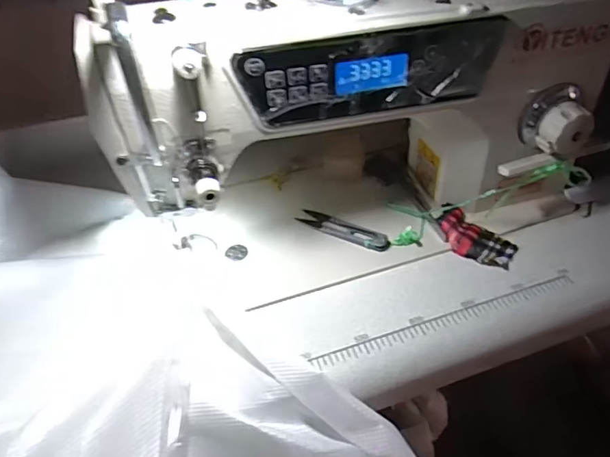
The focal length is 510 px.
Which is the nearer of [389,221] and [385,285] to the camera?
[385,285]

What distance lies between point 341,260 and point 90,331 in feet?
0.71

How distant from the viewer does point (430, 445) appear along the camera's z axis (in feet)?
1.74

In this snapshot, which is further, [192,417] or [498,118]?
[498,118]

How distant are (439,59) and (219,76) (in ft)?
0.54

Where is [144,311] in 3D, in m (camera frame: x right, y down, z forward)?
(-0.121, 0.063, 0.393)

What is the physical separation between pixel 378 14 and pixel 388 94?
58 mm

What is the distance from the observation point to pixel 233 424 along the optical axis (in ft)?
1.12

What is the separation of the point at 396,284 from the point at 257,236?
0.478 feet

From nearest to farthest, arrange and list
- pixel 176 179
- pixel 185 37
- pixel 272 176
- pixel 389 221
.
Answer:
pixel 185 37
pixel 176 179
pixel 389 221
pixel 272 176

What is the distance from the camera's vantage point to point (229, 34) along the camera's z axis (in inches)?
13.50

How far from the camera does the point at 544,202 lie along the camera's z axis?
510 mm

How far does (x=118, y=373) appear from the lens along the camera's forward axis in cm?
35.0

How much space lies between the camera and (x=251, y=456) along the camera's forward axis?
341 millimetres

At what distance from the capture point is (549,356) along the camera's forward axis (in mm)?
866

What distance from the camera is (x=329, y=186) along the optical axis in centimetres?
54.9

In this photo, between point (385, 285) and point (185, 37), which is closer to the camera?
point (185, 37)

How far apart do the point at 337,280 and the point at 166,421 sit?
7.18 inches

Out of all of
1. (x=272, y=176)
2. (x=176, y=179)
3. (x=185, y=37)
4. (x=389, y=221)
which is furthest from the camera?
(x=272, y=176)

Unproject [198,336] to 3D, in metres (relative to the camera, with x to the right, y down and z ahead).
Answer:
(-0.082, 0.083, 0.397)

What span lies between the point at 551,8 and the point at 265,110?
23.0 centimetres

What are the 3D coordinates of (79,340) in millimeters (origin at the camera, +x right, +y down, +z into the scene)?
(-153, 76, 357)

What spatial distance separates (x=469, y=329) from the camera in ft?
1.35
